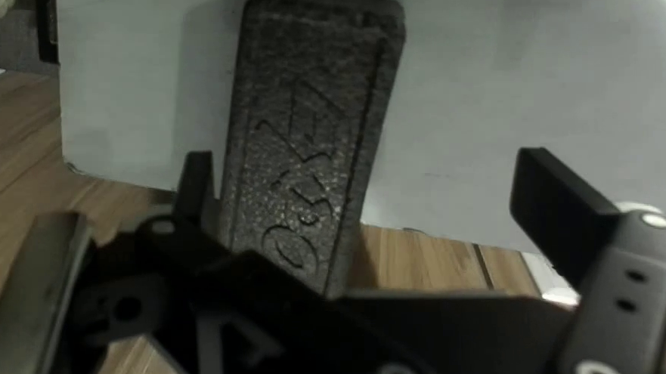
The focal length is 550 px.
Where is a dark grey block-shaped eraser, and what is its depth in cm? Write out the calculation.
Position in the image: (323, 35)
Opposite edges: (230, 118), (375, 151)
Apparent span = √((375 - 230)² + (151 - 118)²) = 149 px
Actual span ≈ 4.9 cm
Depth = focal length × actual span / apparent span = 550 × 4.9 / 149 = 18.1 cm
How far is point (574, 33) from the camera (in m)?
0.181
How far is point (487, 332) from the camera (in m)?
0.088
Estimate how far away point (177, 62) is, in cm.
21.0
